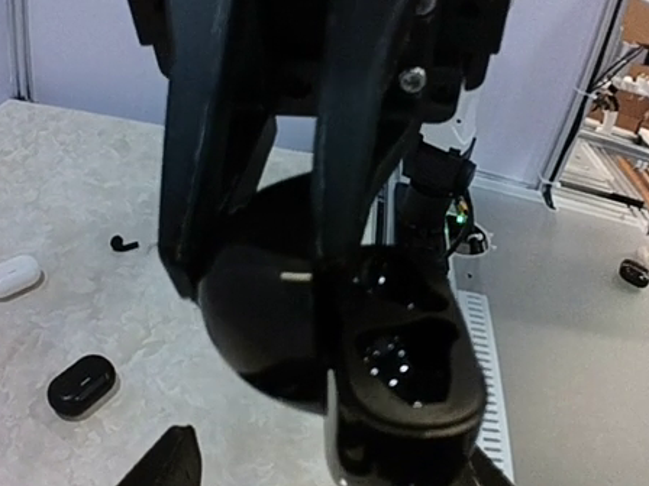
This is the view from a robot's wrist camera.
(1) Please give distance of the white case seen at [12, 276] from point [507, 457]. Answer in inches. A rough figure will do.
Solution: Approx. 20 inches.
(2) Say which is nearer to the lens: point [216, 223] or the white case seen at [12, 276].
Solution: Point [216, 223].
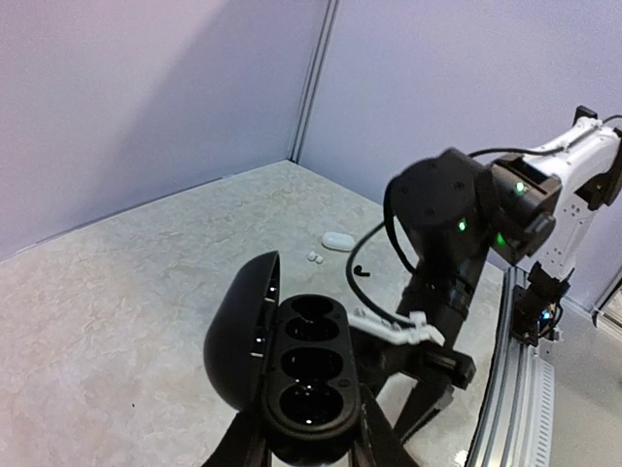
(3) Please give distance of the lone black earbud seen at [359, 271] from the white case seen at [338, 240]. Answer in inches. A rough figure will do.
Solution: Approx. 3 inches.
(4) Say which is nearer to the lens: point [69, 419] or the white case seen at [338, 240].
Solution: Point [69, 419].
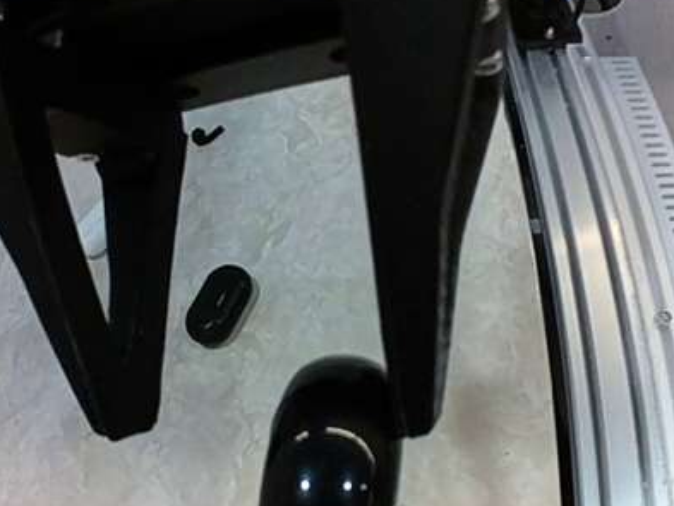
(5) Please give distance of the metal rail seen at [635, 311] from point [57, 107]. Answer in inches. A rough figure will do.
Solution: Approx. 15 inches.
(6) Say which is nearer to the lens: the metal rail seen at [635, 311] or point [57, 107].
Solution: Point [57, 107].
